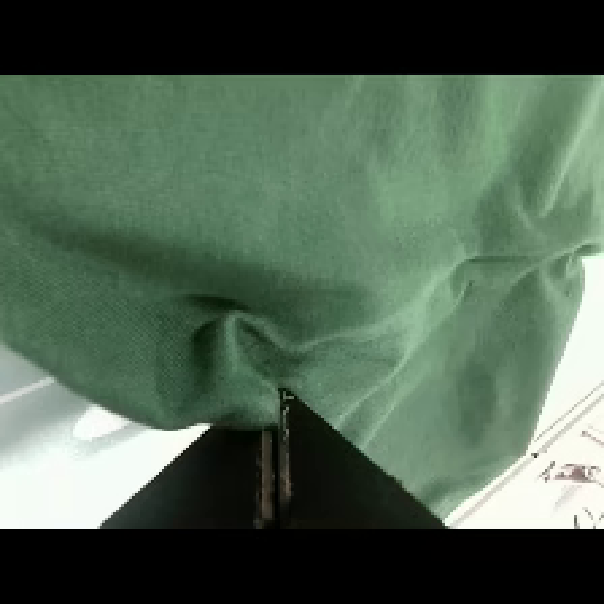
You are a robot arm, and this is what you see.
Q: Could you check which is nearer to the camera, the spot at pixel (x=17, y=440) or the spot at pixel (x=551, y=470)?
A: spot at pixel (x=17, y=440)
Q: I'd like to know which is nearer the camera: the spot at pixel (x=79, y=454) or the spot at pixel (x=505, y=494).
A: spot at pixel (x=79, y=454)
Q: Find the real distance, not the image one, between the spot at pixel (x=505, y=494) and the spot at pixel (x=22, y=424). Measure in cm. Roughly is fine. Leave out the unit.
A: 33
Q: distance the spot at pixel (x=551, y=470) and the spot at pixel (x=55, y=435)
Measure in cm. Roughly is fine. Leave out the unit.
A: 35
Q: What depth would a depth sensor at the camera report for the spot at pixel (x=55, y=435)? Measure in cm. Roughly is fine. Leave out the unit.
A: 14
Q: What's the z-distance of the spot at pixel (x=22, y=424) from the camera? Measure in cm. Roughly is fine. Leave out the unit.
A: 13
